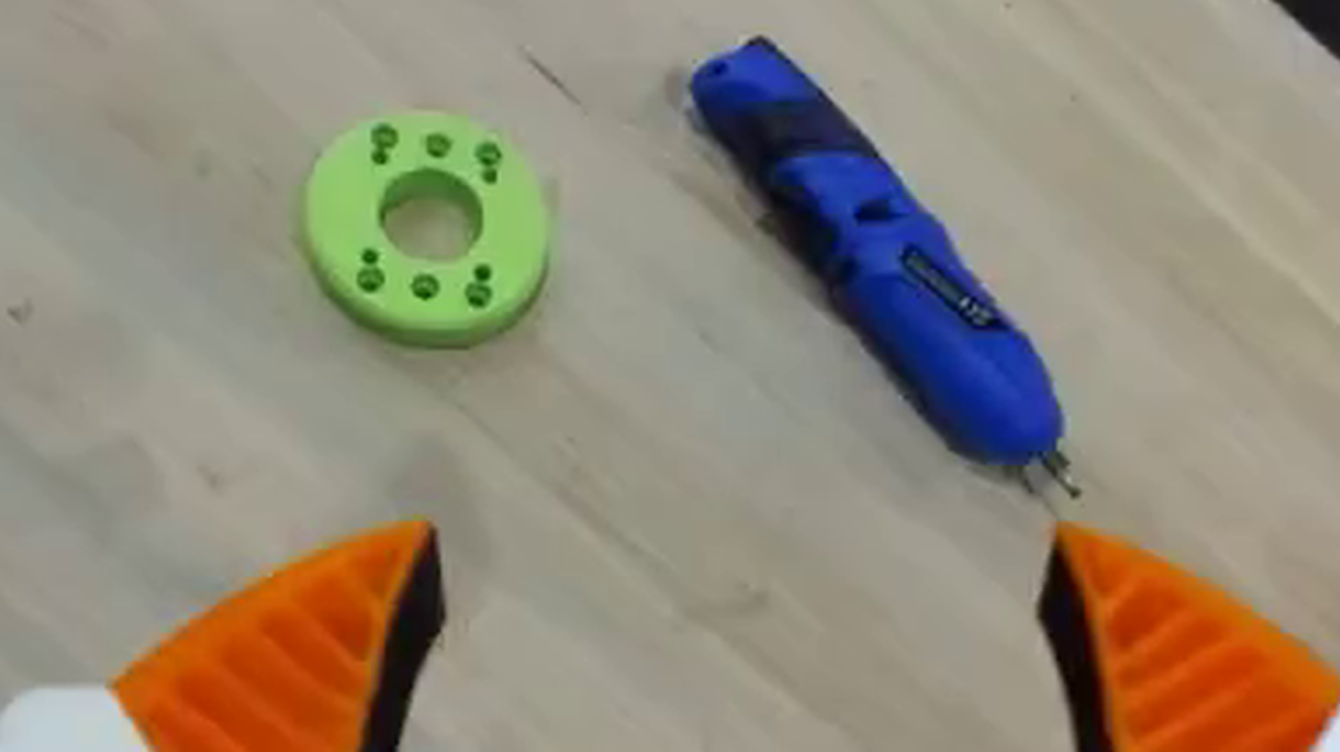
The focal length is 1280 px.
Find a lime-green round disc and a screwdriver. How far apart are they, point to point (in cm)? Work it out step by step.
Lime-green round disc: at (418, 152), depth ≈ 47.5 cm
Screwdriver: at (869, 239), depth ≈ 49.3 cm
Gap across the image ≈ 17.2 cm
Depth gap = 49.3 − 47.5 = 1.8 cm
Distance = √(gap across the image² + depth gap²) = √(17.2² + 1.8²) = 17.3 cm
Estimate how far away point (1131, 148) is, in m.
0.595
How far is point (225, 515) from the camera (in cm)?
44.3
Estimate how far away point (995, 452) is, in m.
0.510
